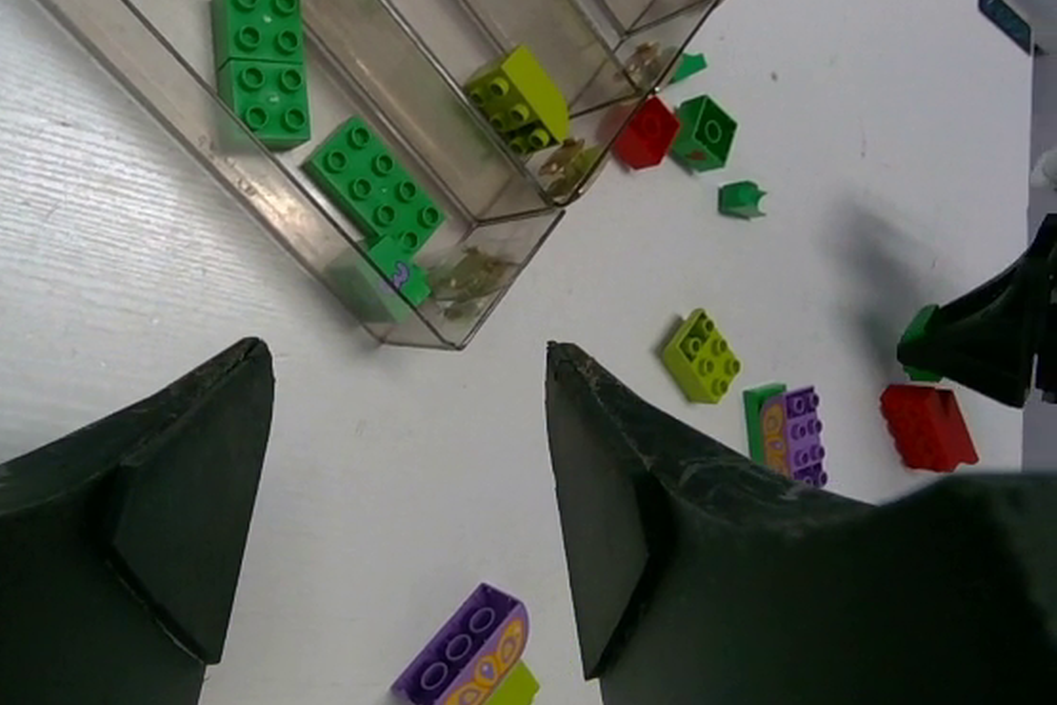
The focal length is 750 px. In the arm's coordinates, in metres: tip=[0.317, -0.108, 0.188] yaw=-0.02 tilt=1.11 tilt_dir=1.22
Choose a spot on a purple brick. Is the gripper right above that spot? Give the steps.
Purple brick: pixel (467, 646)
Where the gripper would land: (181, 363)
Error right in the picture ≈ 0.126 m
Error up in the picture ≈ -0.126 m
Picture right, in the arm's axes = (cos(yaw), sin(yaw)) = (cos(-0.02), sin(-0.02)) = (1.000, -0.020)
Picture up, in the arm's axes = (-sin(yaw), cos(yaw)) = (0.020, 1.000)
Move = error right * picture right + error up * picture up = 0.126 * (1.000, -0.020) + (-0.126) * (0.020, 1.000) = (0.123, -0.129) m
New position = tip + move = (0.317, -0.108) + (0.123, -0.129) = (0.440, -0.237) m
Distance to move = sqrt(0.123^2 + (-0.129)^2) = 0.178 m
Lined up (within 0.02 m)? 0.178 >= 0.02, so no
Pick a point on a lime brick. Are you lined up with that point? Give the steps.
Lime brick: pixel (699, 357)
Where the gripper would land: (181, 363)
Error right in the picture ≈ 0.280 m
Error up in the picture ≈ 0.005 m
Picture right, in the arm's axes = (cos(yaw), sin(yaw)) = (cos(-0.02), sin(-0.02)) = (1.000, -0.020)
Picture up, in the arm's axes = (-sin(yaw), cos(yaw)) = (0.020, 1.000)
Move = error right * picture right + error up * picture up = 0.280 * (1.000, -0.020) + 0.005 * (0.020, 1.000) = (0.280, -0.001) m
New position = tip + move = (0.317, -0.108) + (0.280, -0.001) = (0.597, -0.109) m
Distance to move = sqrt(0.280^2 + (-0.001)^2) = 0.280 m
Lined up (within 0.02 m)? 0.280 >= 0.02, so no
